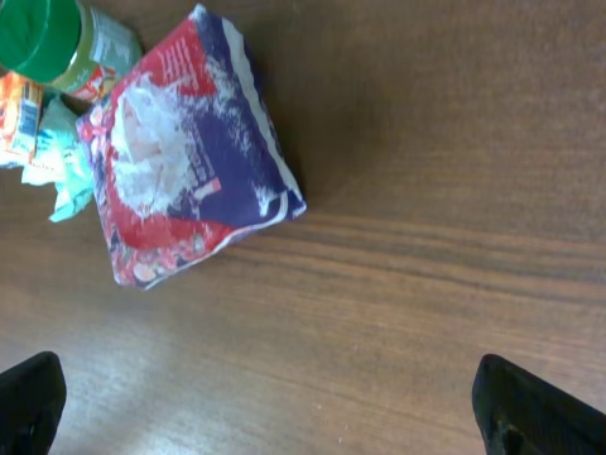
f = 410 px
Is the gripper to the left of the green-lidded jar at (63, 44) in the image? No
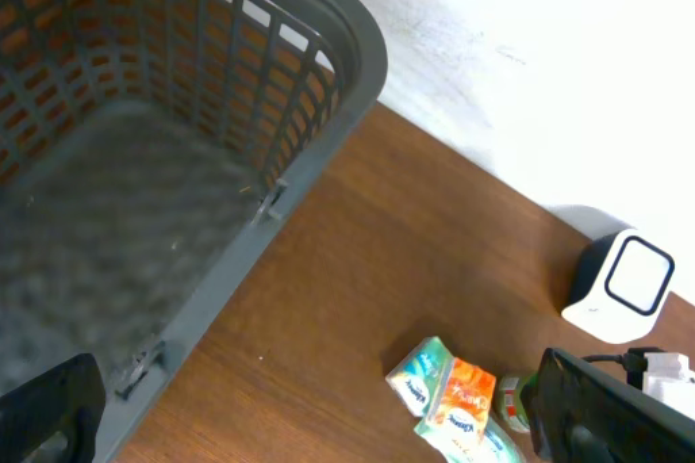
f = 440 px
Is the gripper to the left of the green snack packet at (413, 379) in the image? Yes
